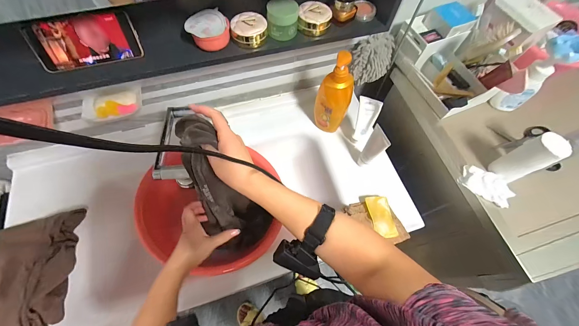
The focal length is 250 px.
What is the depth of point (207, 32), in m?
0.454
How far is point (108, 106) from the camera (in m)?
0.554
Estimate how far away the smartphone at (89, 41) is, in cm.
44.2
